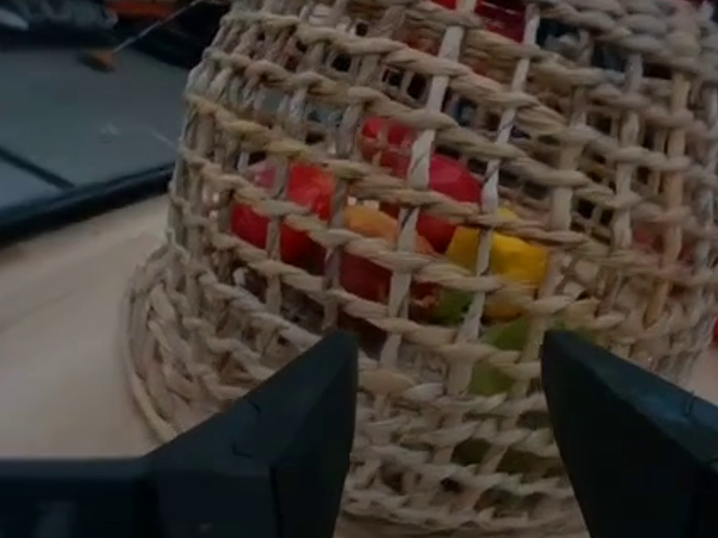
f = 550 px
Depth comparison between the point at (611, 50) and the point at (330, 379): which is farther? Format: JSON
Answer:
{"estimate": "point at (611, 50)"}
Give me the depth of the point at (399, 453). Give it in cm. Roughly is fine. Format: JSON
Answer:
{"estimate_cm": 21}
Would you say the point at (326, 321) lies more than 30 cm from where the camera is? Format: JSON
Answer:
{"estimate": false}
